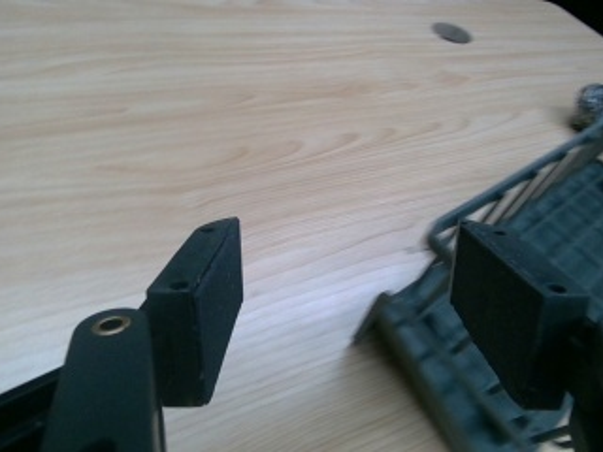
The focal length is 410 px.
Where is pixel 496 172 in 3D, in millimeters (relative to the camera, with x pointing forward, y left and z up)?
(333, -161, 44)

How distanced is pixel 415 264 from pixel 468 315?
0.175m

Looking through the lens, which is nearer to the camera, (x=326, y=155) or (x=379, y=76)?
(x=326, y=155)

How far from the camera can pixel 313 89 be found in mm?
360

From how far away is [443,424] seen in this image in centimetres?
18.7

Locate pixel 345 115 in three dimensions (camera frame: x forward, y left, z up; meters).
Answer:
(0.345, -0.037, 0.093)

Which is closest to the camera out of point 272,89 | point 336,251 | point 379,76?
point 336,251

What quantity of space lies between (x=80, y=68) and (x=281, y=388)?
0.948 ft

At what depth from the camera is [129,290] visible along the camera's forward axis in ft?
0.720

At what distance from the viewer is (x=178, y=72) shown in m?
0.342

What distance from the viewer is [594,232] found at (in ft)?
0.963

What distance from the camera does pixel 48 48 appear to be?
1.093 ft

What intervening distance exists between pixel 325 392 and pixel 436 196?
16.9 cm

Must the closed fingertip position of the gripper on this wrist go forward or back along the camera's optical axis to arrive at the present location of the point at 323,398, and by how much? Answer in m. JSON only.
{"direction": "forward", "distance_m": 0.090}

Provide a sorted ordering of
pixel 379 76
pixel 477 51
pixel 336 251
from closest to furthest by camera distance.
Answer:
pixel 336 251, pixel 379 76, pixel 477 51

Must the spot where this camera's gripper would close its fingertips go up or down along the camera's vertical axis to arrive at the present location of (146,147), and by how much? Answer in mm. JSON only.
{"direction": "up", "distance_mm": 62}

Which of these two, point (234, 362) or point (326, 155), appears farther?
point (326, 155)

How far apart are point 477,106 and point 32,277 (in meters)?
0.384

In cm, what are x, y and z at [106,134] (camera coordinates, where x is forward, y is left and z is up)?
(28.5, 13.5, 6.3)

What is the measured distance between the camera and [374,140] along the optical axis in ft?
1.089

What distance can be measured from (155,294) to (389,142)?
29.1cm

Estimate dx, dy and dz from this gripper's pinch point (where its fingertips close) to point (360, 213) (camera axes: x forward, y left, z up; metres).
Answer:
(0.168, -0.029, 0.016)

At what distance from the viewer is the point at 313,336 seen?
0.223 metres

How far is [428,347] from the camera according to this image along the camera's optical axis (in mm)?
184

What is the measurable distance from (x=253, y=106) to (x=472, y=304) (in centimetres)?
27.7

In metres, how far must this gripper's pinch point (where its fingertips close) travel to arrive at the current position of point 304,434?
0.121

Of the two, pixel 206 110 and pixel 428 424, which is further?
pixel 206 110
